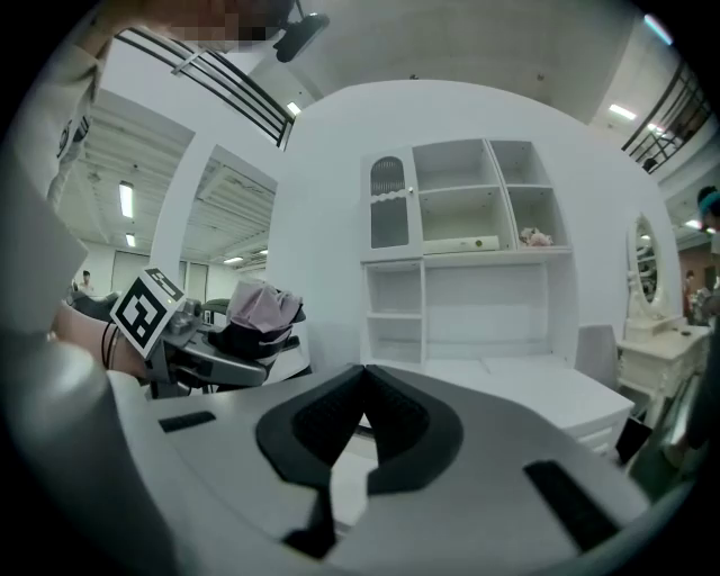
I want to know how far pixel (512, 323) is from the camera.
69.4 cm

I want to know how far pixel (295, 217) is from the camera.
136.3 cm

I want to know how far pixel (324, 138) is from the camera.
132.0 cm

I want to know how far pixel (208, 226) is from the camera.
264.1 cm

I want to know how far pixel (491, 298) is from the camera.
75.3 cm

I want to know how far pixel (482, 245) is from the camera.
58.6 cm

